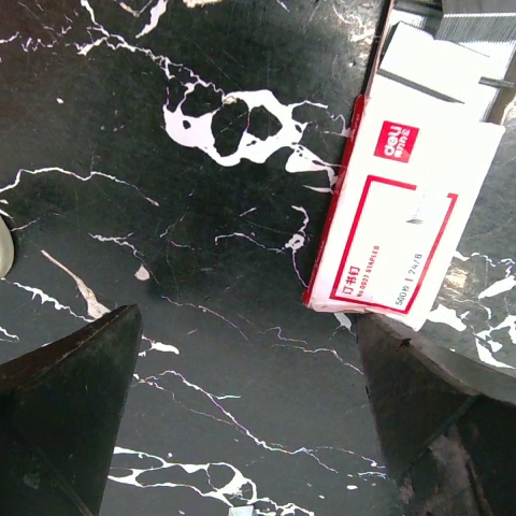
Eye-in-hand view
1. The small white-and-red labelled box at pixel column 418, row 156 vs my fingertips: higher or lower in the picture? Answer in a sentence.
In the picture, the small white-and-red labelled box at pixel column 418, row 156 appears higher than the fingertips.
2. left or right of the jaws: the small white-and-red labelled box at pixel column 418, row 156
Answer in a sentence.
Horizontally, the small white-and-red labelled box at pixel column 418, row 156 is offset from the gripper to the right.
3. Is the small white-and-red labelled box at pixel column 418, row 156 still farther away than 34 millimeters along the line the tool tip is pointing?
no
